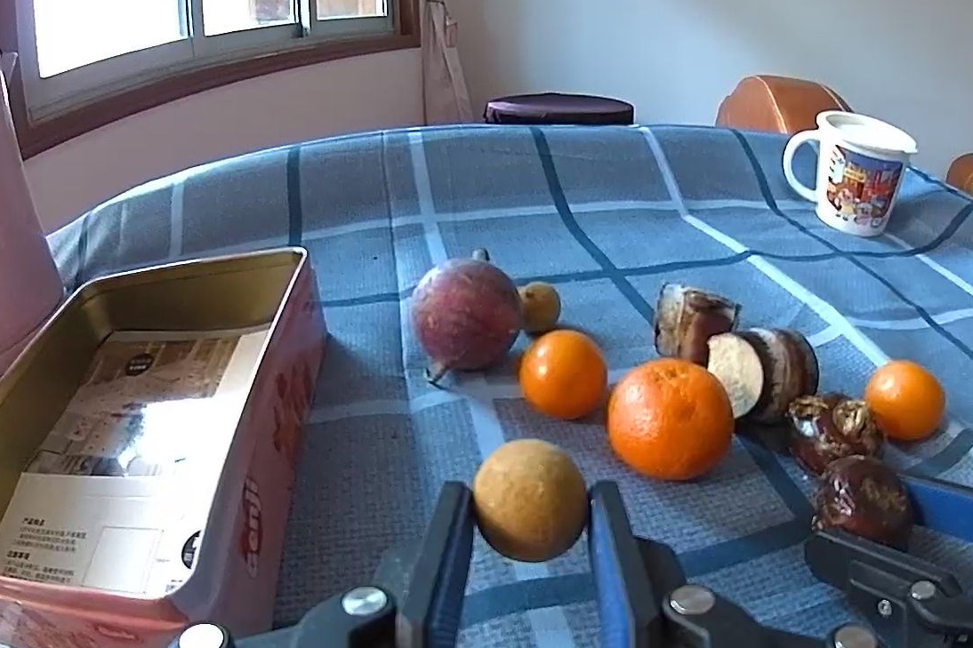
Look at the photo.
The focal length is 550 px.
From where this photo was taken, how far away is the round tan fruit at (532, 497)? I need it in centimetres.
10.8 centimetres
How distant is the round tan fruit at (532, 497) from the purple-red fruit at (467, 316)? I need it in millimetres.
125 millimetres
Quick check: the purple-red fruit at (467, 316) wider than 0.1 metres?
no
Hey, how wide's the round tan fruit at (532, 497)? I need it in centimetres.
2.3 centimetres
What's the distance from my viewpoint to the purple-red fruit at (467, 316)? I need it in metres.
0.221 metres
